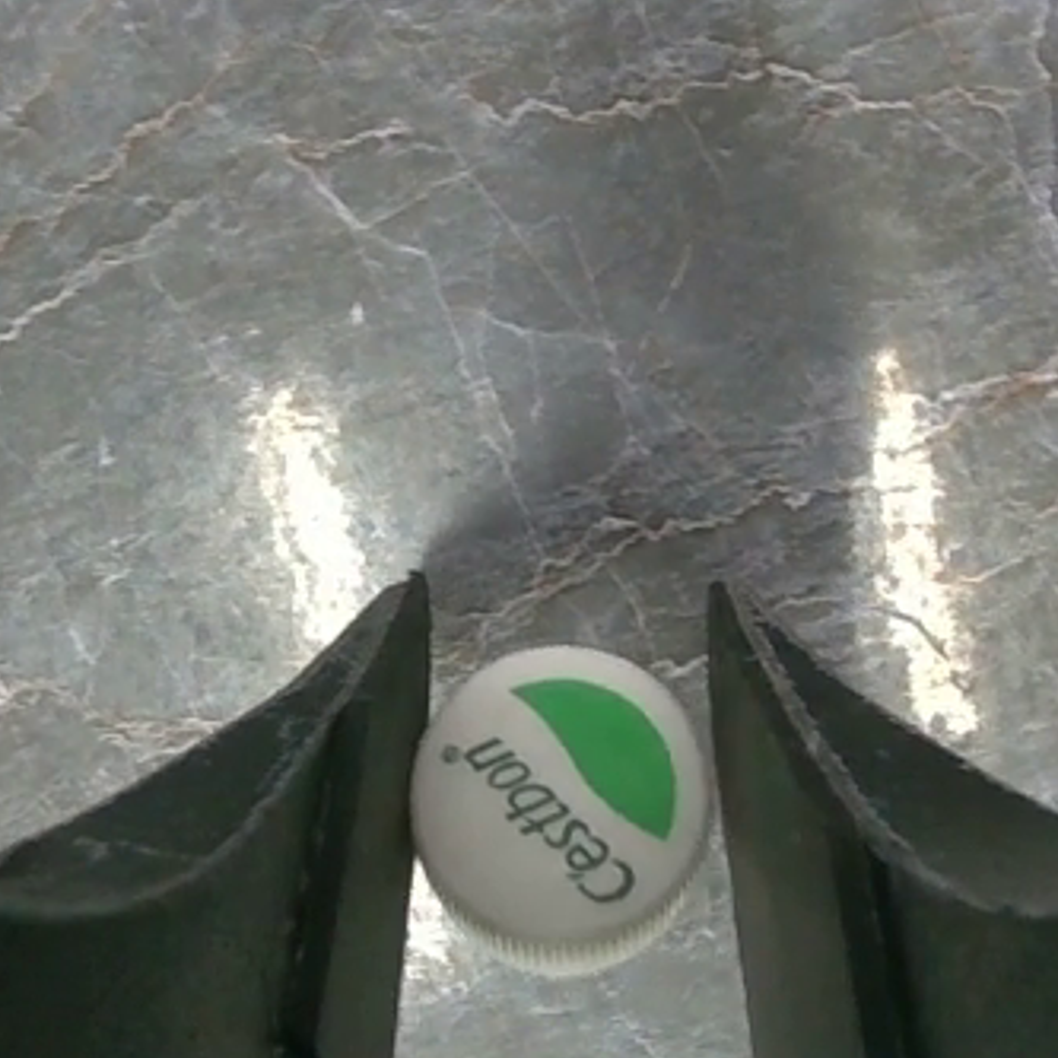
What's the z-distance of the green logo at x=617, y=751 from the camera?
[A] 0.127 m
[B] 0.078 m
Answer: [A]
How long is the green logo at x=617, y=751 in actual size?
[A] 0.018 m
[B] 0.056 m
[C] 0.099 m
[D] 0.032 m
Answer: [A]
